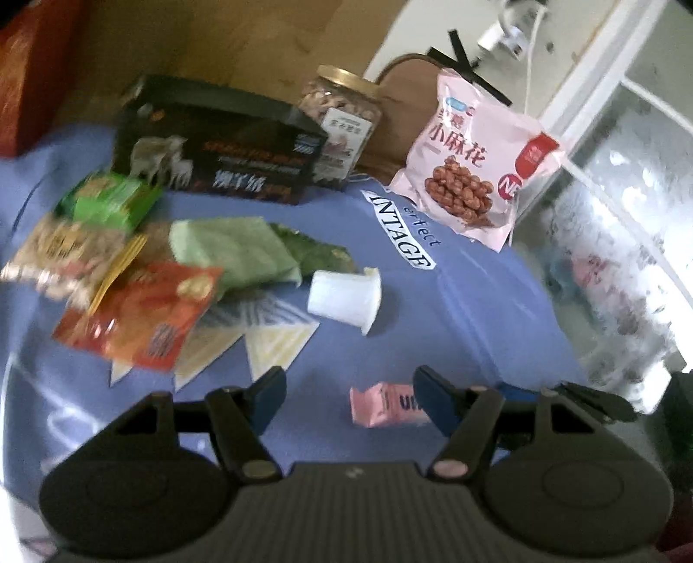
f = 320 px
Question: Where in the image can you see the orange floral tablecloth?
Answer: Not found.

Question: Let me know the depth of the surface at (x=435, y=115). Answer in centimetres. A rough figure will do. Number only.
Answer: 42

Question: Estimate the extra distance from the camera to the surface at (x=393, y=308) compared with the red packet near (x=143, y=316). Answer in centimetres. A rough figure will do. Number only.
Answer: 14

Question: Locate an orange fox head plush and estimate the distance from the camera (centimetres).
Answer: No orange fox head plush in view.

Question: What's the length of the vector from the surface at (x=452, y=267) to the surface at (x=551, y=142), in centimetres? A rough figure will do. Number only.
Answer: 29

